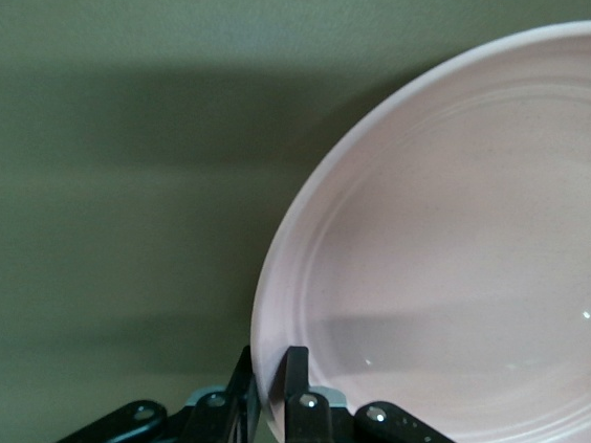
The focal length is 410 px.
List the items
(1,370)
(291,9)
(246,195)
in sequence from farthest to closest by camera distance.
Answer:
(1,370)
(246,195)
(291,9)

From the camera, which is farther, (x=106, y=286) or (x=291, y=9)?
(x=106, y=286)

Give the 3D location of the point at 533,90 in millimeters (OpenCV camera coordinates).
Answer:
(75, -41, 125)

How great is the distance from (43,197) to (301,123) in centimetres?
9.0

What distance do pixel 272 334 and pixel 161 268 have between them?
0.155ft

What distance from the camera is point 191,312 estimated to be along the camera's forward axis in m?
0.157

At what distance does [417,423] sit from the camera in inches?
4.18

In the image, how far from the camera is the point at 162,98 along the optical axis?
12.6 cm

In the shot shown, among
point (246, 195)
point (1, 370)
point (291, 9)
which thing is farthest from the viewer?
point (1, 370)

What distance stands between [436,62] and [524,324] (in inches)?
4.26

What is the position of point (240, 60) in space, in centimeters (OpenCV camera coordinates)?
(-1.7, -4.9, 12.2)

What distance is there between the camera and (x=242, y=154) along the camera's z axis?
13.3 cm

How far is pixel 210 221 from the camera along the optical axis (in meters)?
0.142

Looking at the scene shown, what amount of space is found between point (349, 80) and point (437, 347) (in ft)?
0.358

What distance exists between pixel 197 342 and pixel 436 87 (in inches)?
5.03

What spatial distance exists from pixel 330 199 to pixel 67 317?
111 mm

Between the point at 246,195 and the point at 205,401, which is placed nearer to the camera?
the point at 205,401

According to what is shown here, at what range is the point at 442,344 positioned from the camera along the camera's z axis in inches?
6.38

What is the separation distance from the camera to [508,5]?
12.0cm

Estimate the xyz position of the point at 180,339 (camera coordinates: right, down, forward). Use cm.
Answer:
(-4.6, 4.7, 16.2)

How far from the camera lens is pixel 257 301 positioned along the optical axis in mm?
134

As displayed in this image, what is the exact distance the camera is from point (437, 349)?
0.534ft

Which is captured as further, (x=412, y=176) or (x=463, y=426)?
(x=463, y=426)
